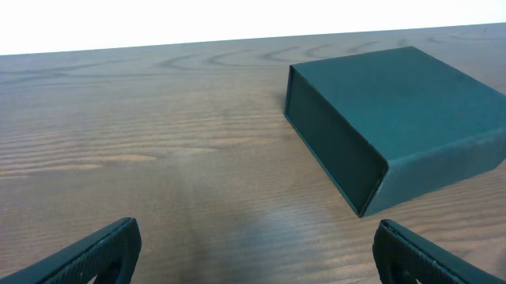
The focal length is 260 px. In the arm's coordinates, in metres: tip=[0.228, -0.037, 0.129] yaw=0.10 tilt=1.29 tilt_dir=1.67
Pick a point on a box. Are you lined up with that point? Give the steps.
Box: at (398, 121)
Where the gripper would land if it went straight down: below the image
Error right in the image ≈ 0.139 m
Error up in the image ≈ 0.148 m
Image right, in the arm's axes = (cos(yaw), sin(yaw)) = (cos(0.10), sin(0.10)) = (0.995, 0.100)
Image up, in the arm's axes = (-sin(yaw), cos(yaw)) = (-0.100, 0.995)
Move = error right × image right + error up × image up = 0.139 × (0.995, 0.100) + 0.148 × (-0.100, 0.995) = (0.124, 0.161) m
Goal = tip + move = (0.228, -0.037) + (0.124, 0.161) = (0.352, 0.124) m
Distance to move = √(0.124² + 0.161²) = 0.203 m
Lined up (within 0.02 m)? 0.203 ≥ 0.02, so no
